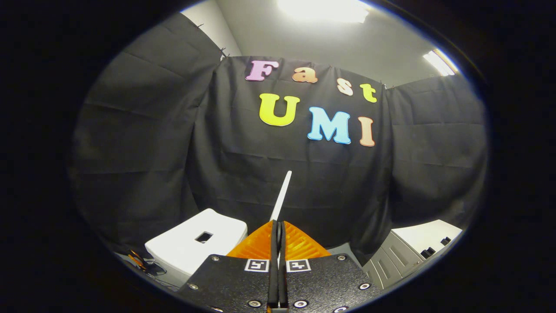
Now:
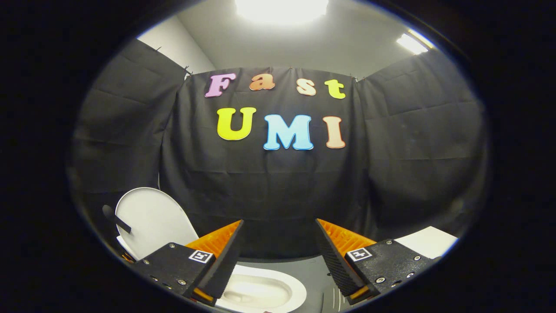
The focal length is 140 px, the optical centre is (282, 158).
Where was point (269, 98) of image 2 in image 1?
[312, 91]
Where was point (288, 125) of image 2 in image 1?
[330, 119]
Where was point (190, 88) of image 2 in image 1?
[228, 69]
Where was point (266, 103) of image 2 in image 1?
[309, 95]
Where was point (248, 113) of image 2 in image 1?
[292, 102]
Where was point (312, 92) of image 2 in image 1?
[350, 92]
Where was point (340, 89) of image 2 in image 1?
[373, 94]
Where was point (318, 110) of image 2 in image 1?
[354, 110]
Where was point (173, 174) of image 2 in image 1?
[205, 154]
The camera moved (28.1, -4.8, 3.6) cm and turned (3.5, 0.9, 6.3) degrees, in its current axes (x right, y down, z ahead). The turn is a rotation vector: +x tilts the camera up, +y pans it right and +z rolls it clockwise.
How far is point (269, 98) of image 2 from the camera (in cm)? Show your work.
In image 1: (312, 91)
Lens distortion: too large to triangulate
Estimated depth ≈ 104.2 cm
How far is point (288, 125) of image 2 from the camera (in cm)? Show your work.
In image 1: (330, 119)
Lens distortion: too large to triangulate
Estimated depth ≈ 101.0 cm
